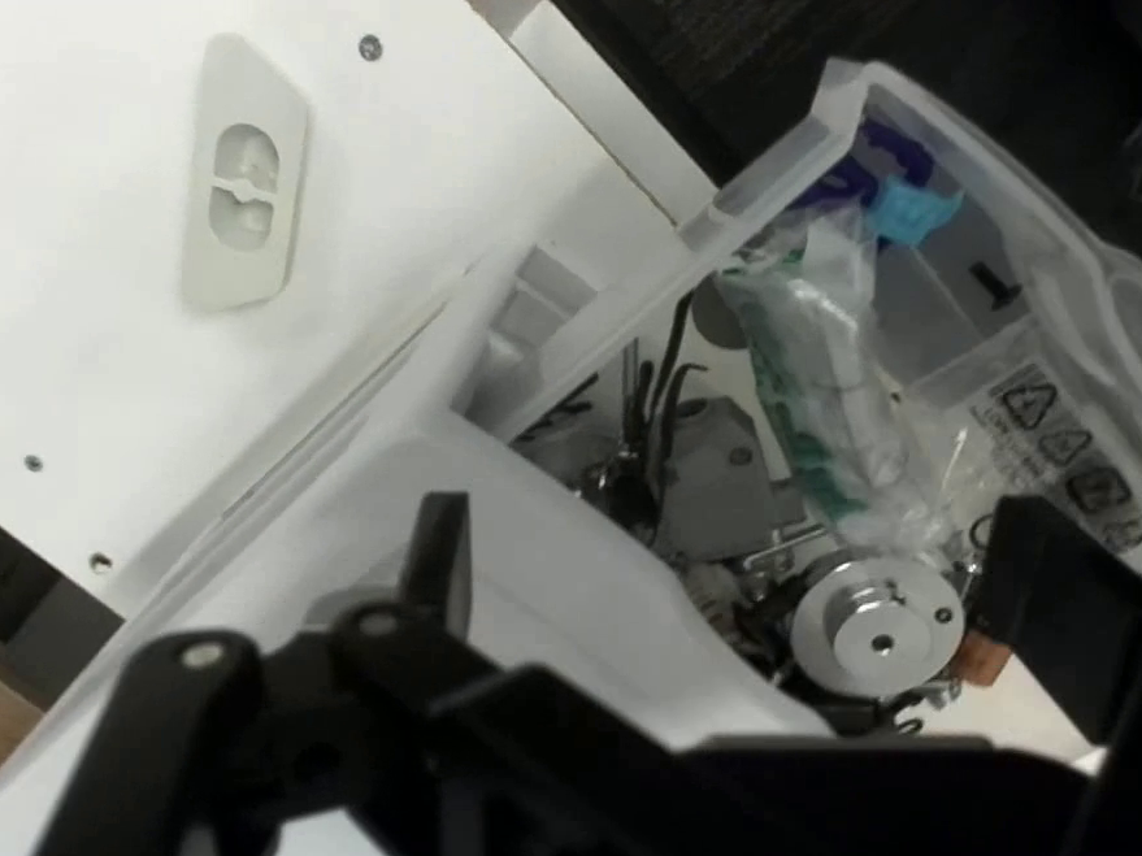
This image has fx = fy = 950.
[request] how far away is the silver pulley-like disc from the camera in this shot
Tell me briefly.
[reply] 23.9cm from the camera.
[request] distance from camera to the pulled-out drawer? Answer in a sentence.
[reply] It's roughly 17.6cm from the lens.
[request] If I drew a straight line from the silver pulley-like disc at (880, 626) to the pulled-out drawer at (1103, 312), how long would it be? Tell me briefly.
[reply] Roughly 9.5cm.
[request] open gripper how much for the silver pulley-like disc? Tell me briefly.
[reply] 4.2cm
